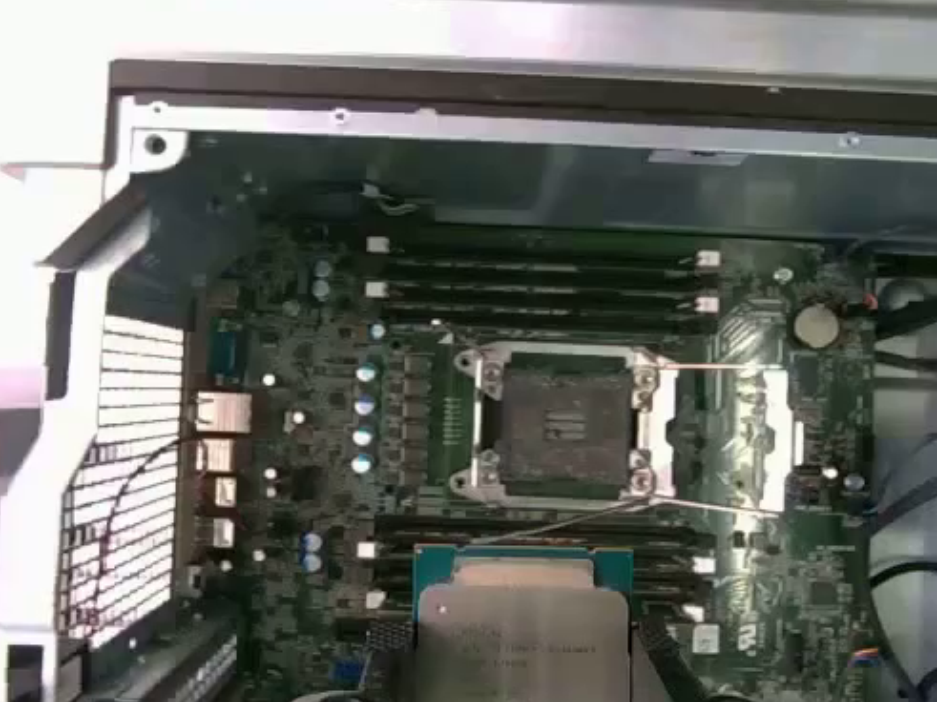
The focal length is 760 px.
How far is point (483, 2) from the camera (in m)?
0.415
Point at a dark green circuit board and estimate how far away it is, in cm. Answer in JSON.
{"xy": [363, 332], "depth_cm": 39.4}
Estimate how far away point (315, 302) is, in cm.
39.5
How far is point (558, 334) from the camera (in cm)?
38.8
